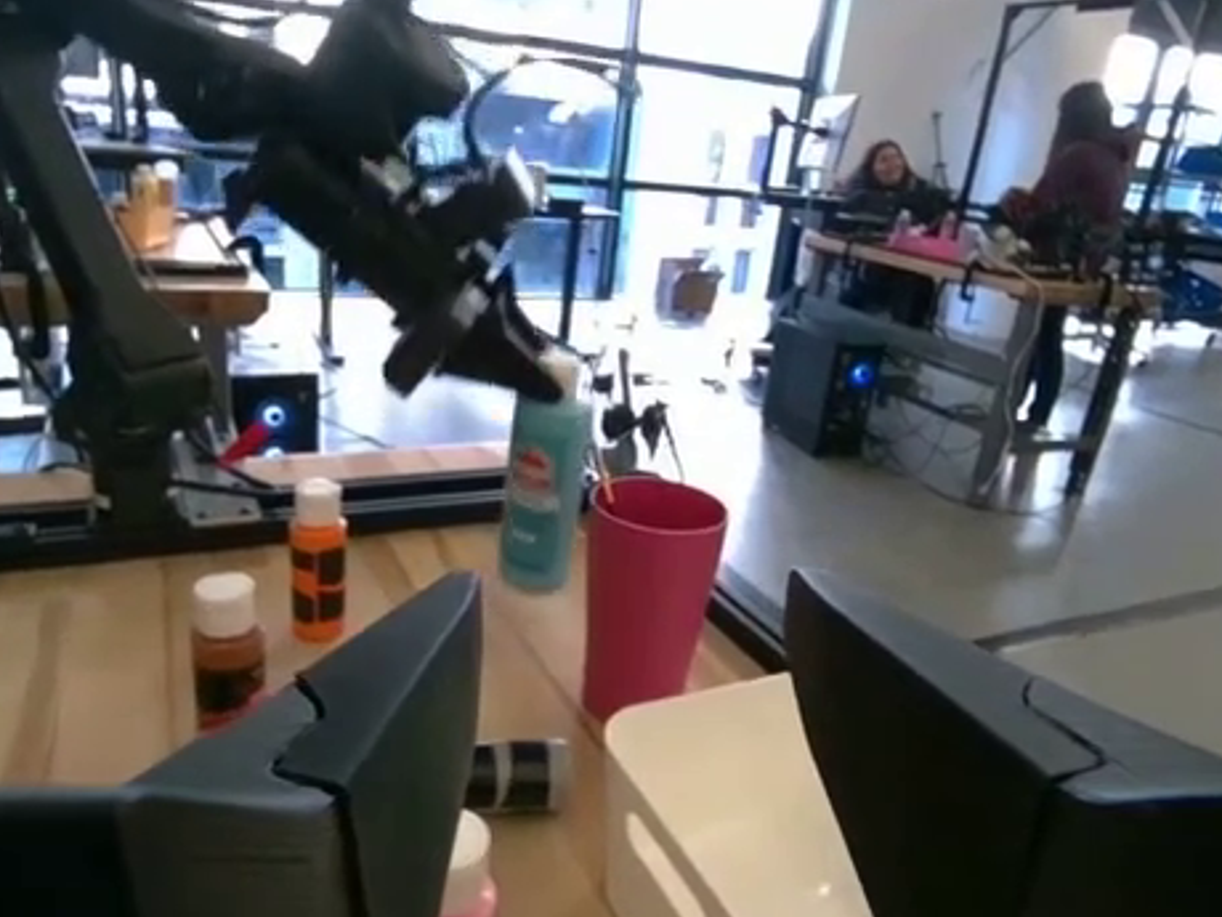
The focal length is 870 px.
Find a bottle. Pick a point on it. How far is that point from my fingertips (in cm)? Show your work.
Where the fingertips would meet: at (655, 611), depth ≈ 10.9 cm
Bottle: at (545, 495), depth ≈ 54.7 cm
Ahead = object depth - fingertip depth = 54.7 - 10.9 = 43.8 cm
Right of the fingertips ≈ -2.7 cm
Down from the fingertips ≈ 0.1 cm
Straight-line distance = √(ahead² + right² + down²) = √(43.8² + (-2.7)² + 0.1²) = 43.9 cm
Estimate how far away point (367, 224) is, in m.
0.465
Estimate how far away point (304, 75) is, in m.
0.444
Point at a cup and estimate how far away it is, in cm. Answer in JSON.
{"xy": [649, 594], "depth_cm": 45.7}
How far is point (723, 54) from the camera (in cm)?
494.5
